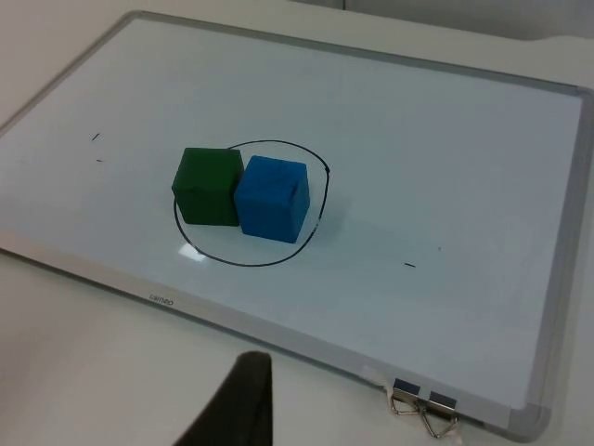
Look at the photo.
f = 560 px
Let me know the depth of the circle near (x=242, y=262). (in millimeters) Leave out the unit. 483
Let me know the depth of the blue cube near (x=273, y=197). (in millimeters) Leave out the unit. 454
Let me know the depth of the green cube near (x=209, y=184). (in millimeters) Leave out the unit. 472
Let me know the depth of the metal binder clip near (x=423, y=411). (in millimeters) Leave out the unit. 393
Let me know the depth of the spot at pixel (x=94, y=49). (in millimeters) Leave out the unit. 715
